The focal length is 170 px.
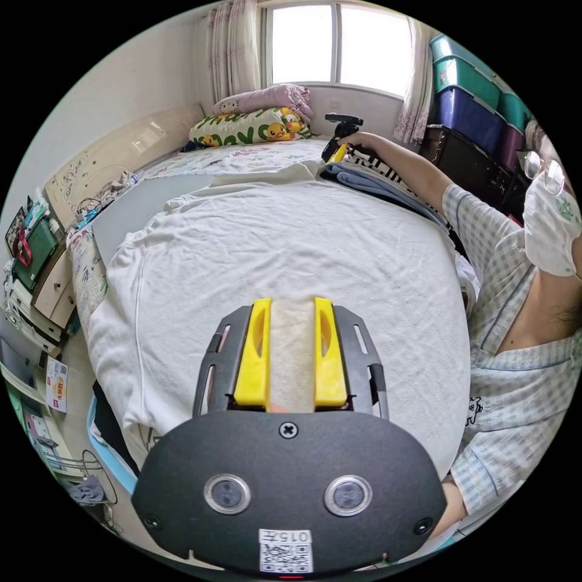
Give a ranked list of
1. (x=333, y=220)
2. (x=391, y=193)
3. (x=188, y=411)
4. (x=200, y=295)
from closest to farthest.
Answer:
(x=188, y=411)
(x=200, y=295)
(x=333, y=220)
(x=391, y=193)

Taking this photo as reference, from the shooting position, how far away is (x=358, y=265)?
0.336 m

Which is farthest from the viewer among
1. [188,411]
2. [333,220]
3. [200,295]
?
[333,220]

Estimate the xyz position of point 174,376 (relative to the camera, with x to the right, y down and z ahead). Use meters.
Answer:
(-0.192, 0.129, 0.219)

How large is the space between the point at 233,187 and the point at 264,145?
1.225 meters

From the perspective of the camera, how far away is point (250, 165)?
31.91 inches

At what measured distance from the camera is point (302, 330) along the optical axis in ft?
0.856

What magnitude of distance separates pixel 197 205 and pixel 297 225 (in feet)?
1.293

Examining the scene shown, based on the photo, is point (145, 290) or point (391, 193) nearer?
point (145, 290)

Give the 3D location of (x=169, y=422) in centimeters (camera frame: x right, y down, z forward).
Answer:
(-19.3, 19.8, 17.9)

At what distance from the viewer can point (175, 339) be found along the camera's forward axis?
0.834 feet

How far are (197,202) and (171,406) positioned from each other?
0.638m

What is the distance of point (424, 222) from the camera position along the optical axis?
0.458 metres

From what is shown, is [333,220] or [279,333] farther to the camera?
[333,220]

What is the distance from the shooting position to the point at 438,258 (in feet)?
1.202

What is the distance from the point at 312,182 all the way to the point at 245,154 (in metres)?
0.898

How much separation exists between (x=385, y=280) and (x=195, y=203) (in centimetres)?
66.3

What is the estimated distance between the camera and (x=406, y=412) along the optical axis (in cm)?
18.2

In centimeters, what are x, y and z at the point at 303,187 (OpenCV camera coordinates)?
(3.9, -39.3, 54.0)

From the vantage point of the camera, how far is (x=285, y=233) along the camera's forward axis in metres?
0.390

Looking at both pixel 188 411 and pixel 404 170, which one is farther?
pixel 404 170

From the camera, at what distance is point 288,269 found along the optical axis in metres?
0.329

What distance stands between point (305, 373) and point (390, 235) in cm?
40.6
